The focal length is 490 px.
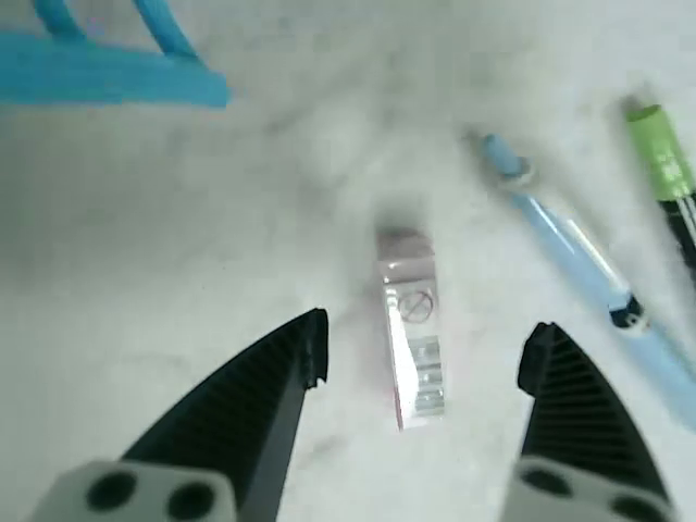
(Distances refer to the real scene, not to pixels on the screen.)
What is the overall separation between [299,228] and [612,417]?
0.10 metres

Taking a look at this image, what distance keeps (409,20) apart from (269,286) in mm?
92

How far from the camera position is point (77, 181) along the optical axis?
152 mm

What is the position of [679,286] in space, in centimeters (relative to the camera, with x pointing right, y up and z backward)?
(10.6, -0.8, -16.3)

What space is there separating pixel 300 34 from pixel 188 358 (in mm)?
115

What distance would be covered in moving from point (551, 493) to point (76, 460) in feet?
0.62

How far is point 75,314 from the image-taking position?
0.558 ft

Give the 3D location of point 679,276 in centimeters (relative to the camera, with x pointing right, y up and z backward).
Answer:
(10.5, -0.5, -16.2)

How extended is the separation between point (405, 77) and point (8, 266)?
0.14 m

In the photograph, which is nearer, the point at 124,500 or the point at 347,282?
the point at 124,500

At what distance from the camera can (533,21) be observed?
5.31 inches

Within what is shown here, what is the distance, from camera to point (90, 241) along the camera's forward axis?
16.0cm

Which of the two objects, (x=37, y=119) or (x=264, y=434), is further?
(x=37, y=119)

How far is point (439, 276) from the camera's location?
0.535ft

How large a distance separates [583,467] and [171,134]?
135 mm

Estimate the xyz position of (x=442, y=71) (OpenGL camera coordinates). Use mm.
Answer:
(23, 54, -140)

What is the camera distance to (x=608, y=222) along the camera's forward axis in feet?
0.51

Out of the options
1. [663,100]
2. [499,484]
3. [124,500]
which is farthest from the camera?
[499,484]

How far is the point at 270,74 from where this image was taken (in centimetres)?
14.0

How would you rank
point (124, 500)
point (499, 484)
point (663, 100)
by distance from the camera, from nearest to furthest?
point (124, 500)
point (663, 100)
point (499, 484)

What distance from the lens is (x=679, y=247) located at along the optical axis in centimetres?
15.8

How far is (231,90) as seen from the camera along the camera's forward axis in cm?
14.2

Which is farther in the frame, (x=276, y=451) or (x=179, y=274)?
(x=179, y=274)
